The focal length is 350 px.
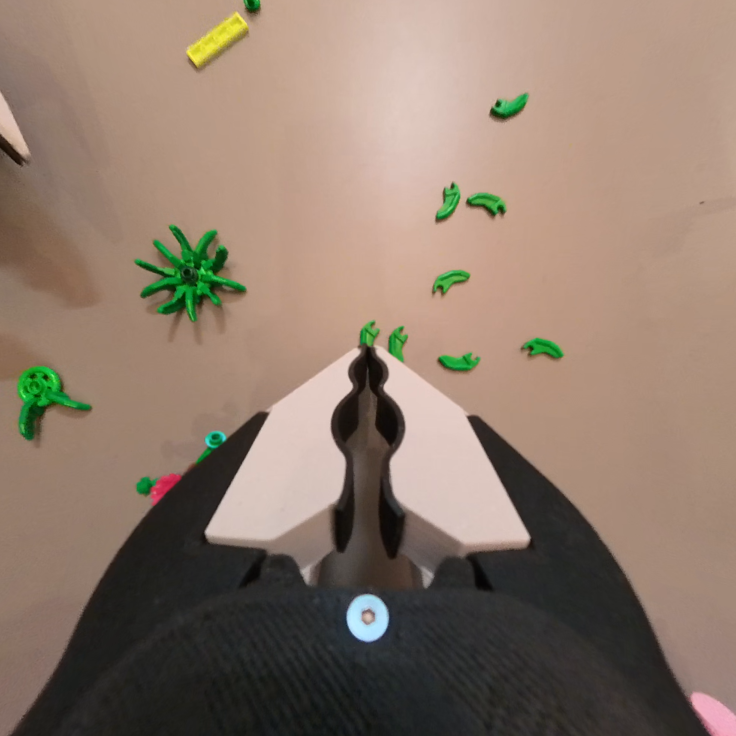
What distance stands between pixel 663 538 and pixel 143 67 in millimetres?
338

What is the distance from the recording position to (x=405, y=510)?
69mm

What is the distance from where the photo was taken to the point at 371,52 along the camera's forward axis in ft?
0.579

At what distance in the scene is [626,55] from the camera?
17.7 cm

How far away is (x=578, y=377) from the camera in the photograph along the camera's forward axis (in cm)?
16.6

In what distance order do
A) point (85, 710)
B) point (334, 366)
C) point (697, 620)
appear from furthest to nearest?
point (697, 620) > point (334, 366) > point (85, 710)

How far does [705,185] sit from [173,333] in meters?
0.269

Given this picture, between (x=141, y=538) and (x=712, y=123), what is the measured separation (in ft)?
0.933

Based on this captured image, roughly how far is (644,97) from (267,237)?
199 mm

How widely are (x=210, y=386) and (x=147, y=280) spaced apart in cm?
5.9

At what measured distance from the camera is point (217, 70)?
175mm

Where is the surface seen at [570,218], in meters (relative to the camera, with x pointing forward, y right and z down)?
(0.171, 0.099, -0.073)

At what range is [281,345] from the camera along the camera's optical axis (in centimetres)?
16.6

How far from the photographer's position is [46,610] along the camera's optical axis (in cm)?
15.5

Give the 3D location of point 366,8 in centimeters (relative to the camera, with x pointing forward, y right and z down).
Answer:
(17.8, -0.1, -17.8)

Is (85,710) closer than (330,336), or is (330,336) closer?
(85,710)

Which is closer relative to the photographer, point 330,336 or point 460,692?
point 460,692

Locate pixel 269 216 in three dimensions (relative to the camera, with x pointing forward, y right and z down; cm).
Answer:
(17.0, -4.8, -7.3)

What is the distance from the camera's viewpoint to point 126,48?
17.5 centimetres

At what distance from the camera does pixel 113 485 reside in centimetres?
15.9

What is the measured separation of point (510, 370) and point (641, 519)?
0.093 m

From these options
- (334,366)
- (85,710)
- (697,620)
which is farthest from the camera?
(697,620)

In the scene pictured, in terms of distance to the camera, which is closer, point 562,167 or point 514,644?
point 514,644
